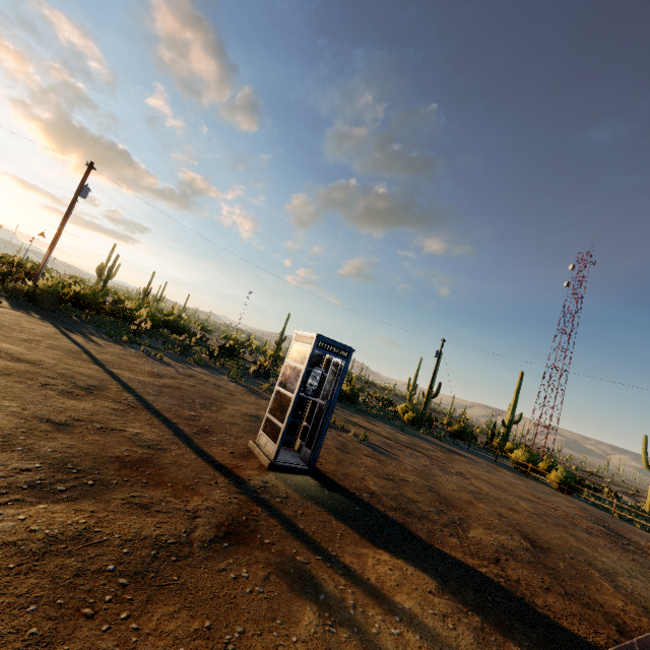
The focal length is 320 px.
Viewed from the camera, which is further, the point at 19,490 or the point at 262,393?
the point at 262,393

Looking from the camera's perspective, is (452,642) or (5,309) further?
(5,309)

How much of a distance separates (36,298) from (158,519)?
18.0m

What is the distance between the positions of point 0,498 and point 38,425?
189 cm

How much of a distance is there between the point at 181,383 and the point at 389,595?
9.42m

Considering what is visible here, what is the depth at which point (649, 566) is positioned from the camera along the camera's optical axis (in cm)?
877

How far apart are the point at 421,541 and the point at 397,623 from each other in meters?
2.47

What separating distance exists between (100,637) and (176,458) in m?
3.18

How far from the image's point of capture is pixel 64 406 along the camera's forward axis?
5.53m

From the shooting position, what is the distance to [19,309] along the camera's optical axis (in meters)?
13.7

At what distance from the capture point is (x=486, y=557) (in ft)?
18.4

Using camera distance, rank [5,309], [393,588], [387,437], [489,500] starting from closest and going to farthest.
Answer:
[393,588] → [489,500] → [5,309] → [387,437]

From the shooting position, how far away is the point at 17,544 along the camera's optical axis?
2.55m

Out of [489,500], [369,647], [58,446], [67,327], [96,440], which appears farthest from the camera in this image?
[67,327]

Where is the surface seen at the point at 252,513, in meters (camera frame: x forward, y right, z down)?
(4.30, -0.96, 2.49)

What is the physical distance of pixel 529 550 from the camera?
22.2ft

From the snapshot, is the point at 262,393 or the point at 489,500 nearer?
the point at 489,500

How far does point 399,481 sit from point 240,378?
468 inches

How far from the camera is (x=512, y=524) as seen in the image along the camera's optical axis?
323 inches

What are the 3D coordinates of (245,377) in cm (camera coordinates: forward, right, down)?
(1983, -486, 319)

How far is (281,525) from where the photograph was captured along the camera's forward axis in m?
4.25

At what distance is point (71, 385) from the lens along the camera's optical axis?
6719 mm

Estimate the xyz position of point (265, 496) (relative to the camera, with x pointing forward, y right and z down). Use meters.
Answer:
(4.94, -0.90, 2.60)
